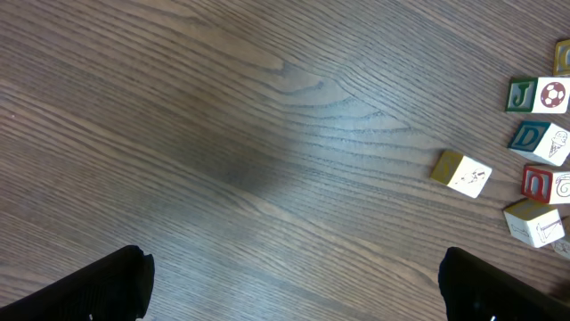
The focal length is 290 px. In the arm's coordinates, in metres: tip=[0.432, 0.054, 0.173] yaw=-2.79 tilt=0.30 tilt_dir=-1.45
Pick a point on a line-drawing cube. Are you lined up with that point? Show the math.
Line-drawing cube: at (539, 94)
Spot straight below the gripper: (272, 165)
Offset right in the image ≈ 0.225 m
Offset up in the image ≈ 0.067 m
Image right, in the arm's axes = (cos(yaw), sin(yaw)) = (cos(-2.79), sin(-2.79)) = (-0.939, -0.344)
Image up, in the arm's axes = (-sin(yaw), cos(yaw)) = (0.344, -0.939)
Move = offset right × image right + offset up × image up = 0.225 × (-0.939, -0.344) + 0.067 × (0.344, -0.939) = (-0.188, -0.140) m
Goal = tip + move = (0.432, 0.054) + (-0.188, -0.140) = (0.244, -0.086) m
Length of the move = √((-0.188)² + (-0.140)²) = 0.234 m
Lined up (within 0.02 m)? 0.234 ≥ 0.02, so no
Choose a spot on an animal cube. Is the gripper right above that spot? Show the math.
Animal cube: at (460, 172)
Spot straight below the gripper: (272, 165)
Offset right in the image ≈ 0.163 m
Offset up in the image ≈ -0.001 m
Image right, in the arm's axes = (cos(yaw), sin(yaw)) = (cos(-2.79), sin(-2.79)) = (-0.939, -0.344)
Image up, in the arm's axes = (-sin(yaw), cos(yaw)) = (0.344, -0.939)
Move = offset right × image right + offset up × image up = 0.163 × (-0.939, -0.344) + (-0.001) × (0.344, -0.939) = (-0.153, -0.055) m
Goal = tip + move = (0.432, 0.054) + (-0.153, -0.055) = (0.279, -0.001) m
Length of the move = √((-0.153)² + (-0.055)²) = 0.163 m
Lined up (within 0.02 m)? 0.163 ≥ 0.02, so no
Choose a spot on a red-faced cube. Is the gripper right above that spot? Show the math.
Red-faced cube: at (545, 181)
Spot straight below the gripper: (272, 165)
Offset right in the image ≈ 0.251 m
Offset up in the image ≈ -0.011 m
Image right, in the arm's axes = (cos(yaw), sin(yaw)) = (cos(-2.79), sin(-2.79)) = (-0.939, -0.344)
Image up, in the arm's axes = (-sin(yaw), cos(yaw)) = (0.344, -0.939)
Move = offset right × image right + offset up × image up = 0.251 × (-0.939, -0.344) + (-0.011) × (0.344, -0.939) = (-0.239, -0.076) m
Goal = tip + move = (0.432, 0.054) + (-0.239, -0.076) = (0.193, -0.022) m
Length of the move = √((-0.239)² + (-0.076)²) = 0.251 m
Lined up (within 0.02 m)? 0.251 ≥ 0.02, so no
